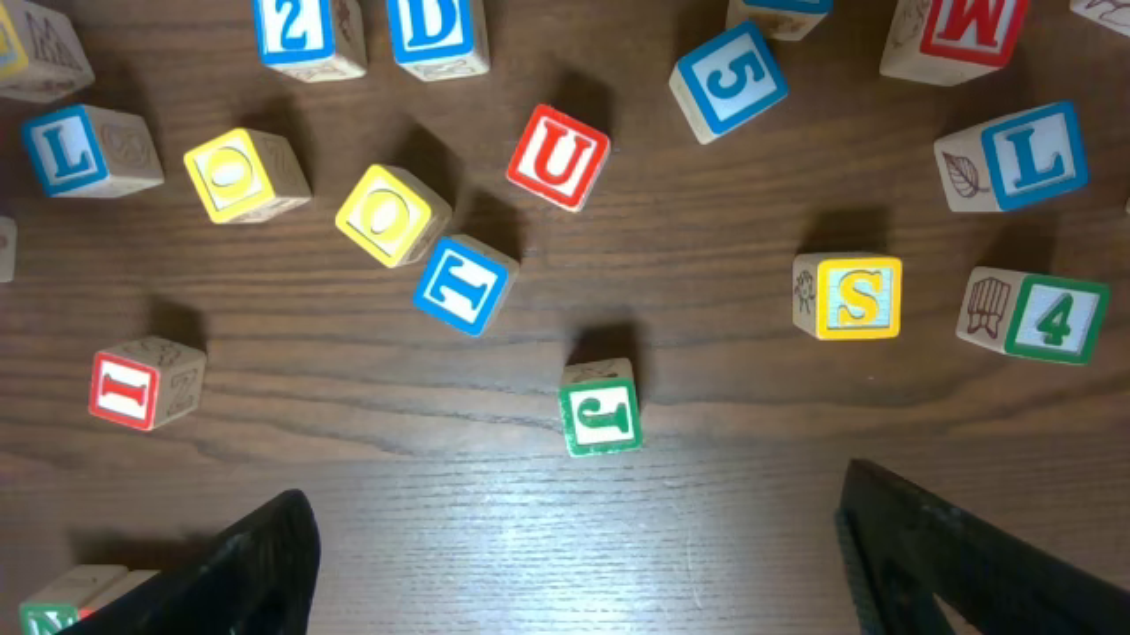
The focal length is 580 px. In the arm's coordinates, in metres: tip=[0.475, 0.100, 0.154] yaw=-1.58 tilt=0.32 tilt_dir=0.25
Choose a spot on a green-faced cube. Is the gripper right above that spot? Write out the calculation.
Green-faced cube: pixel (597, 385)
Where the gripper would land: (592, 351)
Gap right in the picture ≈ 0.003 m
Gap up in the picture ≈ -0.008 m
Picture right, in the arm's axes = (cos(yaw), sin(yaw)) = (cos(-1.58), sin(-1.58)) = (-0.009, -1.000)
Picture up, in the arm's axes = (-sin(yaw), cos(yaw)) = (1.000, -0.009)
Move = gap right × picture right + gap up × picture up = 0.003 × (-0.009, -1.000) + (-0.008) × (1.000, -0.009) = (-0.008, -0.003) m
Target = tip + move = (0.475, 0.100) + (-0.008, -0.003) = (0.467, 0.097) m
Distance to move = √((-0.008)² + (-0.003)²) = 0.009 m
Lined up (within 0.02 m)? 0.009 < 0.02, so yes
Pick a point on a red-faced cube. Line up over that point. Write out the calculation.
Red-faced cube: pixel (558, 159)
Where the gripper would land: (592, 351)
Gap right in the picture ≈ -0.013 m
Gap up in the picture ≈ 0.078 m
Picture right, in the arm's axes = (cos(yaw), sin(yaw)) = (cos(-1.58), sin(-1.58)) = (-0.009, -1.000)
Picture up, in the arm's axes = (-sin(yaw), cos(yaw)) = (1.000, -0.009)
Move = gap right × picture right + gap up × picture up = -0.013 × (-0.009, -1.000) + 0.078 × (1.000, -0.009) = (0.078, 0.012) m
Target = tip + move = (0.475, 0.100) + (0.078, 0.012) = (0.553, 0.112) m
Distance to move = √(0.078² + 0.012²) = 0.079 m
Lined up already (within 0.02 m)? 0.079 ≥ 0.02, so no
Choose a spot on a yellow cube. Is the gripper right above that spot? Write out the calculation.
Yellow cube: pixel (244, 170)
Where the gripper would land: (592, 351)
Gap right in the picture ≈ -0.136 m
Gap up in the picture ≈ 0.075 m
Picture right, in the arm's axes = (cos(yaw), sin(yaw)) = (cos(-1.58), sin(-1.58)) = (-0.009, -1.000)
Picture up, in the arm's axes = (-sin(yaw), cos(yaw)) = (1.000, -0.009)
Move = gap right × picture right + gap up × picture up = -0.136 × (-0.009, -1.000) + 0.075 × (1.000, -0.009) = (0.076, 0.135) m
Target = tip + move = (0.475, 0.100) + (0.076, 0.135) = (0.551, 0.235) m
Distance to move = √(0.076² + 0.135²) = 0.155 m
Lined up (within 0.02 m)? 0.155 ≥ 0.02, so no
